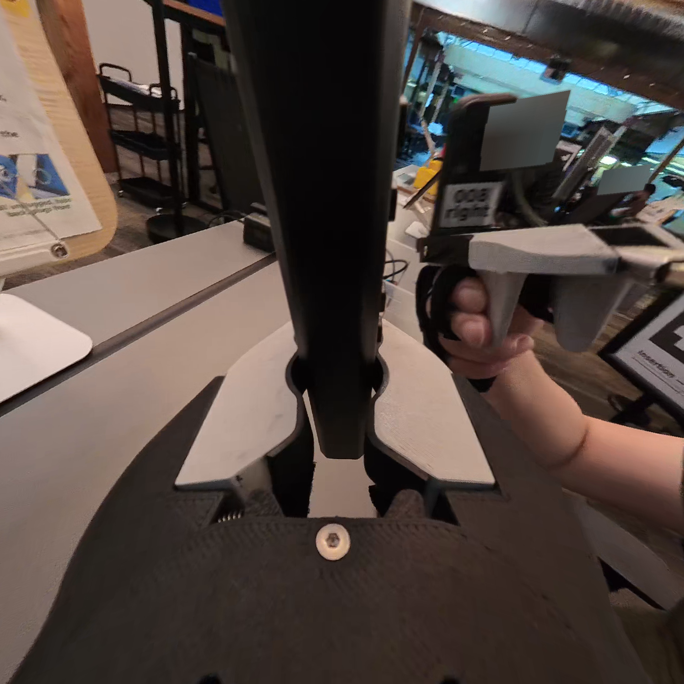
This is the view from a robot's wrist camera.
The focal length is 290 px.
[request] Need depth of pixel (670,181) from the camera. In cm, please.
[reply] Approximately 410.9 cm.
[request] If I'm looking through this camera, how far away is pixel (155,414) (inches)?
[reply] Estimated at 12.2 in.
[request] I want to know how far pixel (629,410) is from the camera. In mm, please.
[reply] About 672 mm from the camera.
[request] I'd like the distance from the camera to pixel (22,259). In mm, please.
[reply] Depth: 226 mm.
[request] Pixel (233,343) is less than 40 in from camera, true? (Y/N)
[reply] Y
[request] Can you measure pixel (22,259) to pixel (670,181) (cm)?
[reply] Best guess: 667.9 cm.
